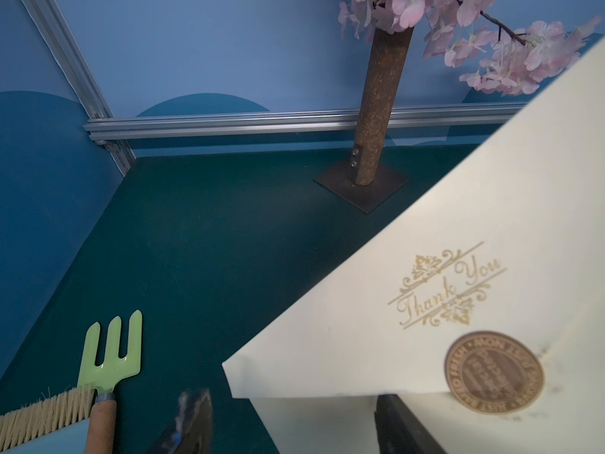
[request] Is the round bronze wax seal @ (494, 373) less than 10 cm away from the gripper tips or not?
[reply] yes
